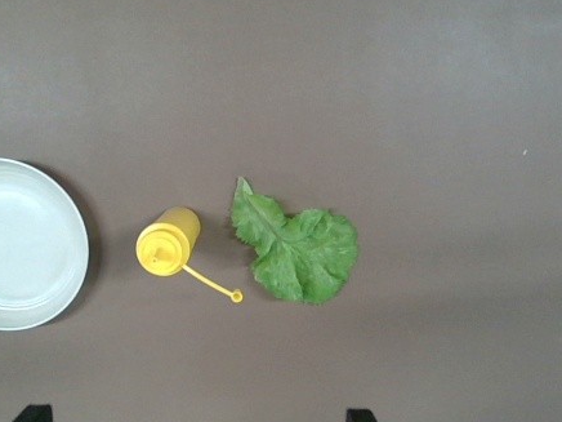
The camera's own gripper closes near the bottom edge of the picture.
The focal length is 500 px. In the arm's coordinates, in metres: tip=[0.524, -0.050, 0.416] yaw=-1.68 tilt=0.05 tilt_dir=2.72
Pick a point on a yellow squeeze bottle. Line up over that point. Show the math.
Yellow squeeze bottle: pixel (165, 243)
Going straight down, the gripper lands at: (228, 232)
Error right in the image ~ -0.050 m
Error up in the image ~ 0.015 m (measured in the arm's xy plane; from this camera angle, the point appears below the landing spot)
Image right, in the arm's axes = (cos(yaw), sin(yaw)) = (cos(-1.68), sin(-1.68)) = (-0.109, -0.994)
Image up, in the arm's axes = (-sin(yaw), cos(yaw)) = (0.994, -0.109)
Move = error right * image right + error up * image up = -0.050 * (-0.109, -0.994) + 0.015 * (0.994, -0.109) = (0.020, 0.048) m
Target = tip + move = (0.524, -0.050) + (0.020, 0.048) = (0.544, -0.002) m
Distance to move = sqrt(0.020**2 + 0.048**2) = 0.052 m
Lined up before moving (within 0.02 m)? 0.052 >= 0.02, so no
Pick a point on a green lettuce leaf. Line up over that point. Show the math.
Green lettuce leaf: pixel (306, 249)
Going straight down, the gripper lands at: (228, 232)
Error right in the image ~ 0.088 m
Error up in the image ~ -0.019 m
Image right, in the arm's axes = (cos(yaw), sin(yaw)) = (cos(-1.68), sin(-1.68)) = (-0.109, -0.994)
Image up, in the arm's axes = (-sin(yaw), cos(yaw)) = (0.994, -0.109)
Move = error right * image right + error up * image up = 0.088 * (-0.109, -0.994) + (-0.019) * (0.994, -0.109) = (-0.028, -0.085) m
Target = tip + move = (0.524, -0.050) + (-0.028, -0.085) = (0.496, -0.135) m
Distance to move = sqrt((-0.028)**2 + (-0.085)**2) = 0.089 m
Lined up before moving (within 0.02 m)? 0.089 >= 0.02, so no
